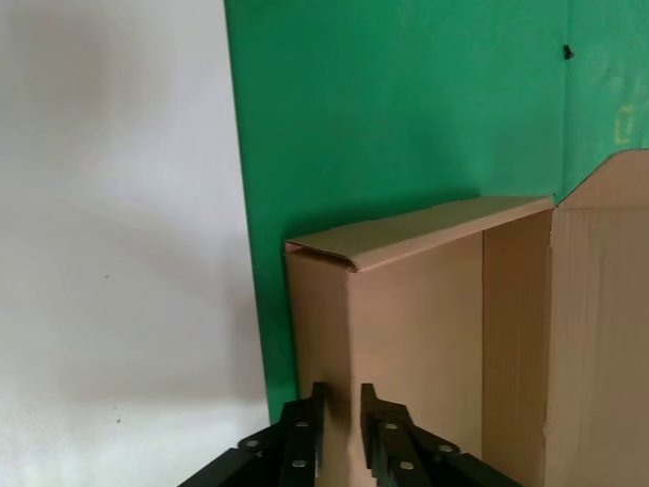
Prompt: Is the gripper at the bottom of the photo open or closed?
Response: The gripper is partly open, with a gap between its two fingers.

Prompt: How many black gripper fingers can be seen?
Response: Two gripper fingers can be seen.

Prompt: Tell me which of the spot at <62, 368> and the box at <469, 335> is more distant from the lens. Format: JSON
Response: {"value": "box at <469, 335>"}

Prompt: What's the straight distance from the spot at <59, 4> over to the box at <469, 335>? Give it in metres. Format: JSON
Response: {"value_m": 0.304}

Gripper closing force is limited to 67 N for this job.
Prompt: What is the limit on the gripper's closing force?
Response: 67 N

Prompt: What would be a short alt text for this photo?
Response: Black gripper at an open cardboard box

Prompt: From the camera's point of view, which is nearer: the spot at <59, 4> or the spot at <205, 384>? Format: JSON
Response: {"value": "spot at <59, 4>"}

